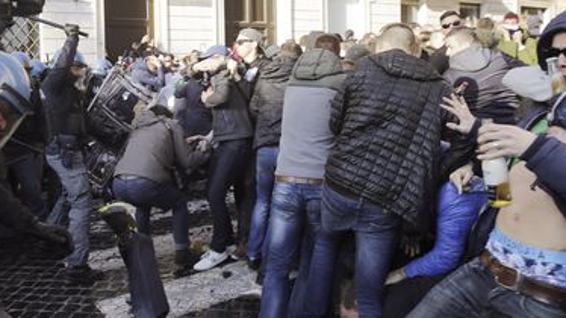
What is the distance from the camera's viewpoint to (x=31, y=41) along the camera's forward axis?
12.6 meters

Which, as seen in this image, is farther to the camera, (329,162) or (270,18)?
(270,18)

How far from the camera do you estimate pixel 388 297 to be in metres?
3.22

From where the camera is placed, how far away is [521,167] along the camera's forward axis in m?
2.21

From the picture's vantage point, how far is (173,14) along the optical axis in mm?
14478

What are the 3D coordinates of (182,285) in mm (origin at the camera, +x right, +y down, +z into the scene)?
(-832, 1039, 5043)

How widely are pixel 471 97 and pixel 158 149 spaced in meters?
2.45

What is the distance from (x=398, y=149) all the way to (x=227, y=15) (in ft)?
43.0

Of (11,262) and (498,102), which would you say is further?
(11,262)

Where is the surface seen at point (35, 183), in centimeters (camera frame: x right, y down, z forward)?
(-262, 26, 635)

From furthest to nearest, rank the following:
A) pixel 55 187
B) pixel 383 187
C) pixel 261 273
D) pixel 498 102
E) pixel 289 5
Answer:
pixel 289 5 > pixel 55 187 > pixel 261 273 > pixel 498 102 > pixel 383 187

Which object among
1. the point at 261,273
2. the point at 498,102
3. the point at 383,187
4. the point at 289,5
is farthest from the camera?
the point at 289,5

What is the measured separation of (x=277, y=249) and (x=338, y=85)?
1.07 meters

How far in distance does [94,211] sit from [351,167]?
16.5 feet

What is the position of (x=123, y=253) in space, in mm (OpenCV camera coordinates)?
(-890, 526, 3380)

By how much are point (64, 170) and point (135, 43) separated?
9472 mm

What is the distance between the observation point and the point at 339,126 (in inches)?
133

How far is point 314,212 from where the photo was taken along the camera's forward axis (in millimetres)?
3830

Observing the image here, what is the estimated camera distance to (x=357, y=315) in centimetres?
315

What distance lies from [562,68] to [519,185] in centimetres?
40

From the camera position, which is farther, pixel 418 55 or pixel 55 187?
pixel 55 187

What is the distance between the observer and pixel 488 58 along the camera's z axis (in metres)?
4.09

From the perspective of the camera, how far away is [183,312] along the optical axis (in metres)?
4.46
